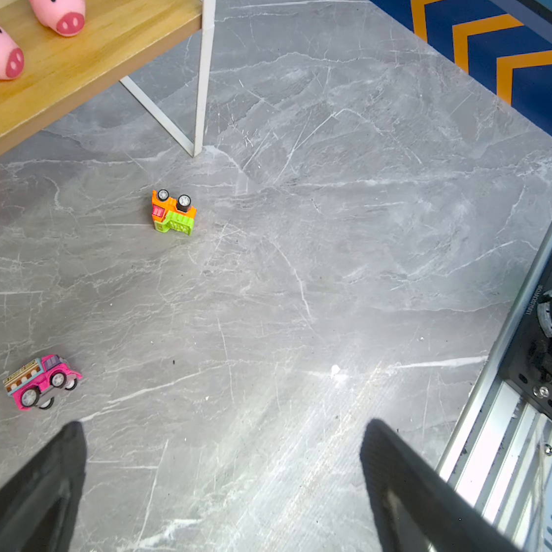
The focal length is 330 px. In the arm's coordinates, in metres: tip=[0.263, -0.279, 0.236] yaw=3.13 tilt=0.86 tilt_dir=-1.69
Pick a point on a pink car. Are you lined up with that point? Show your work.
Pink car: pixel (41, 381)
Where the gripper would land, going straight down: (192, 409)
Offset right in the picture ≈ -0.123 m
Offset up in the picture ≈ 0.021 m
Picture right, in the arm's axes = (cos(yaw), sin(yaw)) = (cos(3.13), sin(3.13)) = (-1.000, 0.012)
Picture up, in the arm's axes = (-sin(yaw), cos(yaw)) = (-0.012, -1.000)
Move = offset right × picture right + offset up × picture up = -0.123 × (-1.000, 0.012) + 0.021 × (-0.012, -1.000) = (0.123, -0.022) m
Goal = tip + move = (0.263, -0.279) + (0.123, -0.022) = (0.386, -0.301) m
Distance to move = √(0.123² + (-0.022)²) = 0.125 m
Lined up (within 0.02 m)? 0.125 ≥ 0.02, so no
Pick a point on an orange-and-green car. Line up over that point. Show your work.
Orange-and-green car: pixel (173, 213)
Where the gripper would land, going straight down: (192, 409)
Offset right in the picture ≈ -0.026 m
Offset up in the picture ≈ 0.168 m
Picture right, in the arm's axes = (cos(yaw), sin(yaw)) = (cos(3.13), sin(3.13)) = (-1.000, 0.012)
Picture up, in the arm's axes = (-sin(yaw), cos(yaw)) = (-0.012, -1.000)
Move = offset right × picture right + offset up × picture up = -0.026 × (-1.000, 0.012) + 0.168 × (-0.012, -1.000) = (0.024, -0.168) m
Goal = tip + move = (0.263, -0.279) + (0.024, -0.168) = (0.287, -0.447) m
Distance to move = √(0.024² + (-0.168)²) = 0.170 m
Lined up before the move (within 0.02 m)? 0.170 ≥ 0.02, so no
